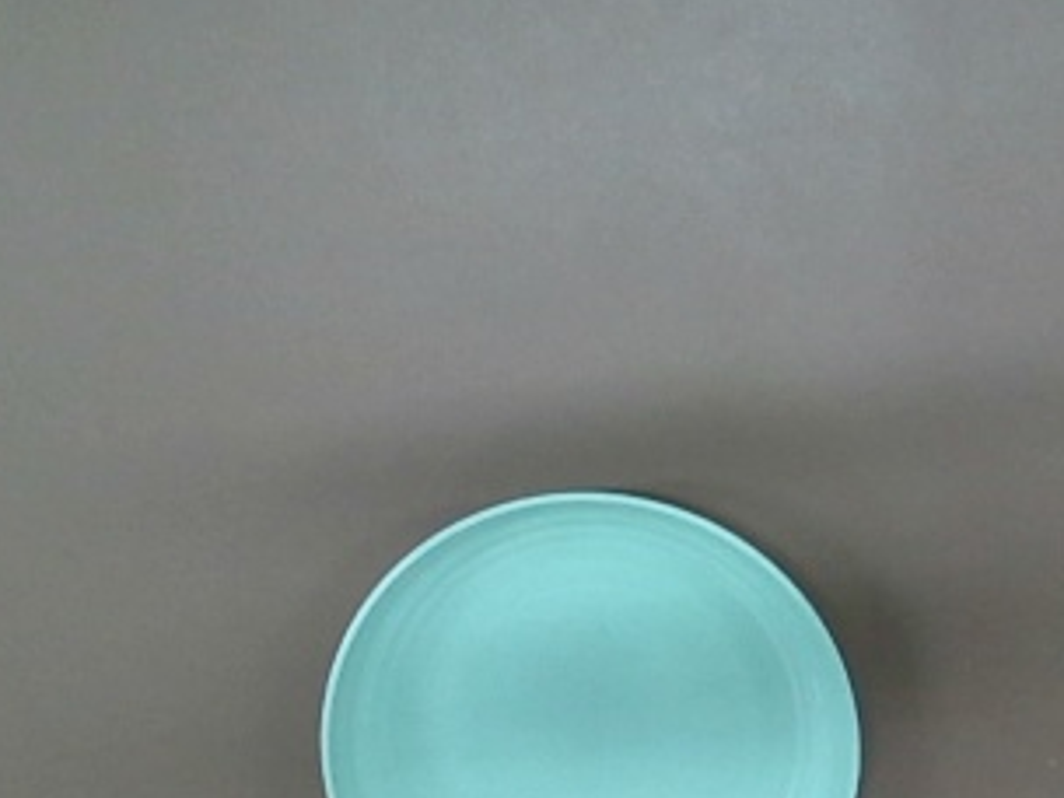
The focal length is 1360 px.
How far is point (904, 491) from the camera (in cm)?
50.5
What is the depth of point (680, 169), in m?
0.485
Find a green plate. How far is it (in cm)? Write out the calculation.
Position in the image: (589, 712)
Opposite edges: (323, 747), (859, 747)
Size in the image = 859 - 323 = 536 px
Real size: about 19.7 cm
Depth = focal length * real size / size in the image = 1360 * 19.7 / 536 = 50.0 cm
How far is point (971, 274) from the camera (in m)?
0.489
